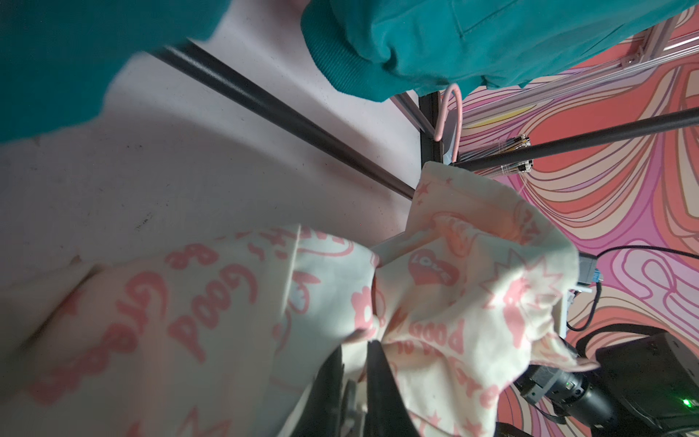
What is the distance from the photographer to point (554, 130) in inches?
27.67

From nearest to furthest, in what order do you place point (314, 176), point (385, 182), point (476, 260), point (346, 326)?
point (346, 326) → point (476, 260) → point (314, 176) → point (385, 182)

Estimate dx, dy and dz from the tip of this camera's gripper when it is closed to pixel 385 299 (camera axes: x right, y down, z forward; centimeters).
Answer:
(1.8, -0.9, 3.1)

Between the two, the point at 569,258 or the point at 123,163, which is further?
the point at 123,163

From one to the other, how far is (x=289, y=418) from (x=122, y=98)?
7.21 inches

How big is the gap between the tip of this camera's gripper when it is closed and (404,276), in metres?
0.05

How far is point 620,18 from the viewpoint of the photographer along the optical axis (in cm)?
13.1

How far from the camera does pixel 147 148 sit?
0.15 metres

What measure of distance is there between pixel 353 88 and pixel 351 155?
103 millimetres

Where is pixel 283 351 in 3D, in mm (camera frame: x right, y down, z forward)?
(-20, 39, 74)

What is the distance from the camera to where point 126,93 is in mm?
146

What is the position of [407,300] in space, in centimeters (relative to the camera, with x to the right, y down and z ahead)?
(2.9, 4.1, 12.5)

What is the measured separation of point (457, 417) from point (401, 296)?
56 mm

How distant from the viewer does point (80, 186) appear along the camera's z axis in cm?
12.8

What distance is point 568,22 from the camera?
4.96 inches

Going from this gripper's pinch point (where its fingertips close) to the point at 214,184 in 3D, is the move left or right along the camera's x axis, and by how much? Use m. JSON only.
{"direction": "left", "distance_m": 0.101}

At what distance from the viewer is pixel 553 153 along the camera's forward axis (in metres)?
0.41

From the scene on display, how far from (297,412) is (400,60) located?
164 millimetres

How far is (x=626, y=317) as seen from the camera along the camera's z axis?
1.801 feet

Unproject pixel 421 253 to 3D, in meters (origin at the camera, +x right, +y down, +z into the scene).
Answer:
(0.041, 0.021, 0.143)

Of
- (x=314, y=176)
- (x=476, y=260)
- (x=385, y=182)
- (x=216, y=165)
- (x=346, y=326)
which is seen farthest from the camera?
(x=385, y=182)

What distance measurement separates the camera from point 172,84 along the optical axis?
165 mm

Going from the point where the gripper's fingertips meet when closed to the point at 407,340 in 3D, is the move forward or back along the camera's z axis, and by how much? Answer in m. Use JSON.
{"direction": "forward", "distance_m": 0.027}

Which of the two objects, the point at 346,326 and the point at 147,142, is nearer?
the point at 346,326

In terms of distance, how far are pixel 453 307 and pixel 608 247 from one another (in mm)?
747

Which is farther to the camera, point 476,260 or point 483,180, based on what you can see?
point 483,180

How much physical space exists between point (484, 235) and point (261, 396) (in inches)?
4.53
